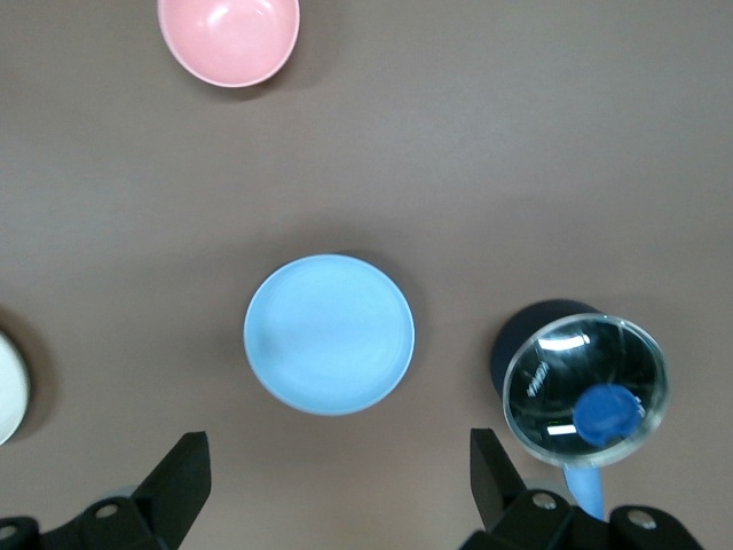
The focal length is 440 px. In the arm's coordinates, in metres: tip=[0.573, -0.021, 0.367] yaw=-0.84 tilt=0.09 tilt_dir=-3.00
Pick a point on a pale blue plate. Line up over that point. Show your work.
Pale blue plate: at (329, 327)
Going straight down, the gripper lands at: (372, 270)
Offset right in the image ≈ -0.052 m
Offset up in the image ≈ -0.072 m
Image right, in the arm's axes = (cos(yaw), sin(yaw)) = (cos(-0.84), sin(-0.84)) = (0.667, -0.745)
Image up, in the arm's axes = (-sin(yaw), cos(yaw)) = (0.745, 0.667)
Move = offset right · image right + offset up · image up = -0.052 · (0.667, -0.745) + (-0.072) · (0.745, 0.667) = (-0.088, -0.009) m
New position = tip + move = (0.573, -0.021) + (-0.088, -0.009) = (0.485, -0.030) m
Distance to move = √((-0.088)² + (-0.009)²) = 0.088 m
Already lined up (within 0.02 m)? 0.088 ≥ 0.02, so no
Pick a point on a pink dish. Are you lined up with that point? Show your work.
Pink dish: at (233, 42)
Going straight down, the gripper lands at: (372, 270)
Offset right in the image ≈ -0.145 m
Offset up in the image ≈ 0.243 m
Image right, in the arm's axes = (cos(yaw), sin(yaw)) = (cos(-0.84), sin(-0.84)) = (0.667, -0.745)
Image up, in the arm's axes = (-sin(yaw), cos(yaw)) = (0.745, 0.667)
Move = offset right · image right + offset up · image up = -0.145 · (0.667, -0.745) + 0.243 · (0.745, 0.667) = (0.084, 0.270) m
New position = tip + move = (0.573, -0.021) + (0.084, 0.270) = (0.657, 0.249) m
Distance to move = √(0.084² + 0.270²) = 0.283 m
Lined up (within 0.02 m)? 0.283 ≥ 0.02, so no
